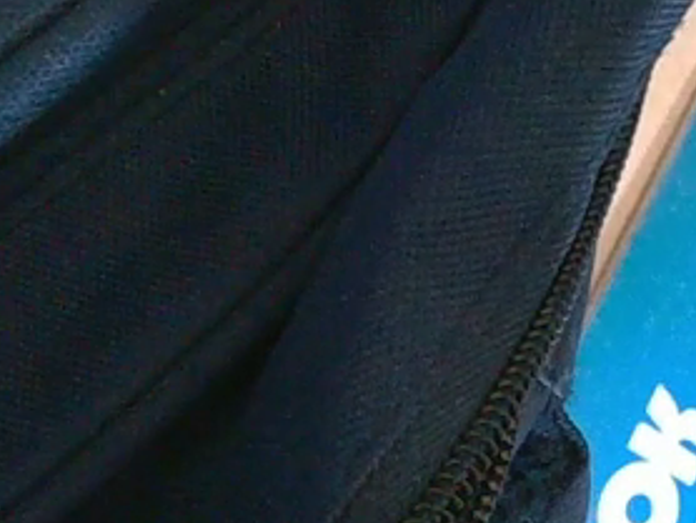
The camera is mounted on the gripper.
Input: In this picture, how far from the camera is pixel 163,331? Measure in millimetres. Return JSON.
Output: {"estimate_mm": 130}
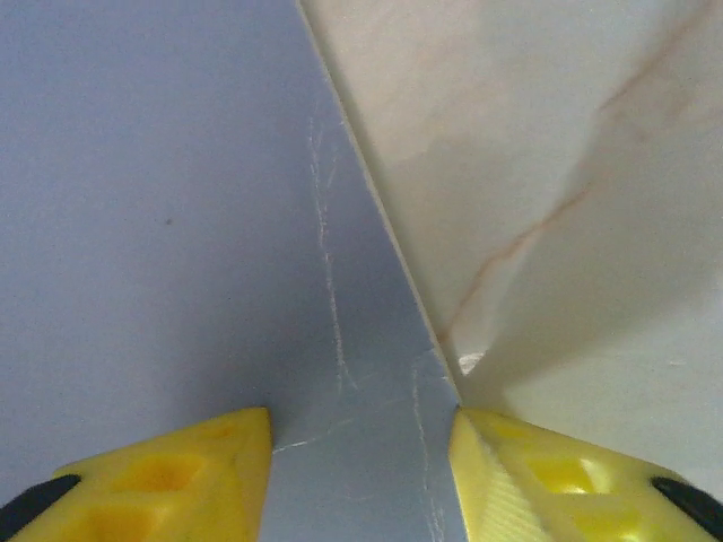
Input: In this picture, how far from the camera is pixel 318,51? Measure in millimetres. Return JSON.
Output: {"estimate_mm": 70}
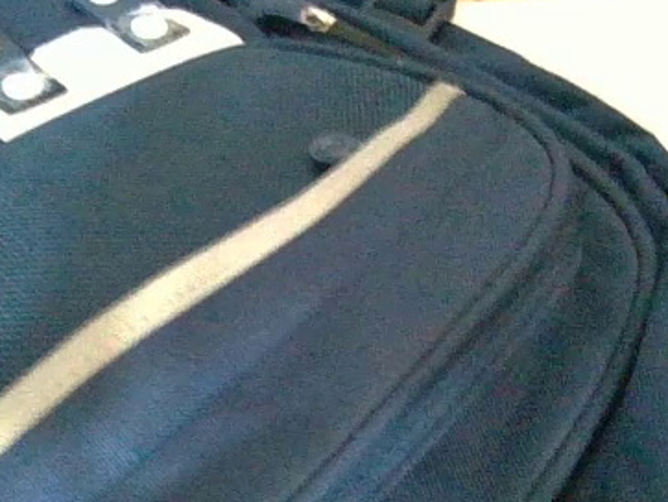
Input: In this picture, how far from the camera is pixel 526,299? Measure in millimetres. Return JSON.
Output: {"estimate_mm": 181}
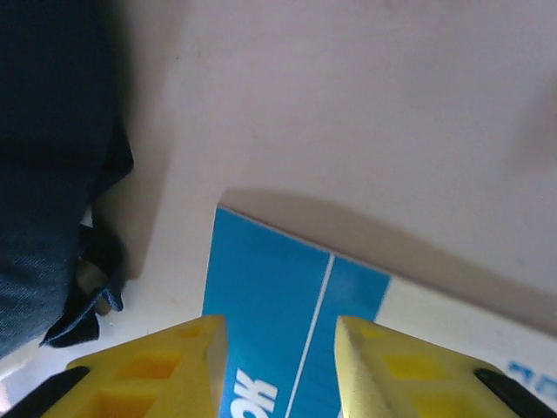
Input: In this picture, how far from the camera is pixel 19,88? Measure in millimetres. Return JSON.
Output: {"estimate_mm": 92}
